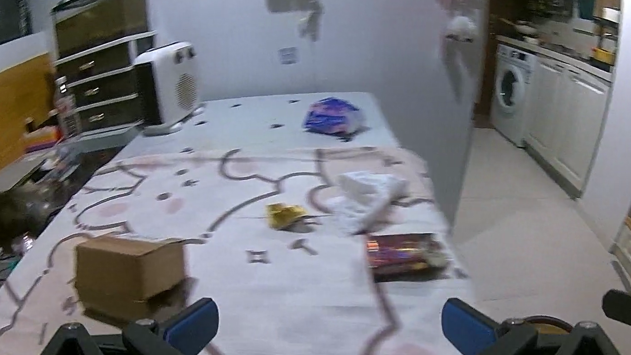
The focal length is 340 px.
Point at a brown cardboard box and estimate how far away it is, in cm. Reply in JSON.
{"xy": [129, 270], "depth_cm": 30.2}
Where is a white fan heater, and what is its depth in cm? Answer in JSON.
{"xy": [170, 85], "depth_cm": 79.0}
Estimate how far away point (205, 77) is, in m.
1.079
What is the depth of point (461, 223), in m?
1.731
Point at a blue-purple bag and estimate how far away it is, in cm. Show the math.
Pixel: (333, 116)
Opposite edges: (307, 112), (364, 122)
Size in the image = sqrt((364 - 307)^2 + (122 - 112)^2) = 58 px
Actual size ≈ 13.6 cm
Depth = focal length * actual size / size in the image = 340 * 13.6 / 58 = 79.7 cm
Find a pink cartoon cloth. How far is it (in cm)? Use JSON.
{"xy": [285, 300], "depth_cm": 37.0}
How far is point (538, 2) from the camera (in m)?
2.304
